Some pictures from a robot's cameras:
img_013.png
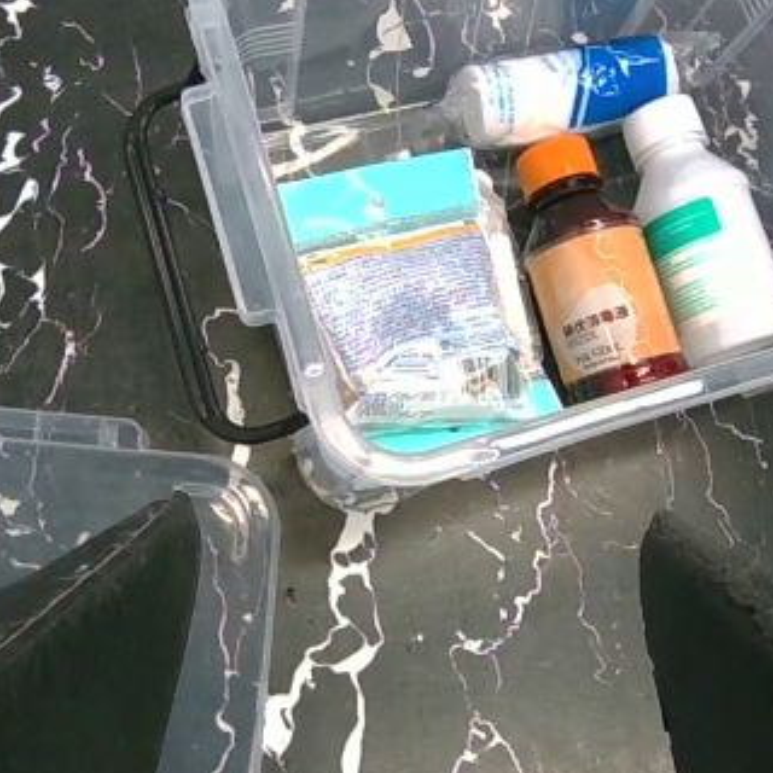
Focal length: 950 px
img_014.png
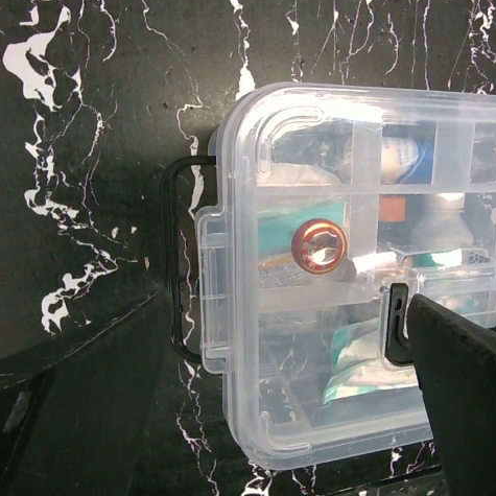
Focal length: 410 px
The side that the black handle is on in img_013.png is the left.
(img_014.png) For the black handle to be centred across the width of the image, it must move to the left.
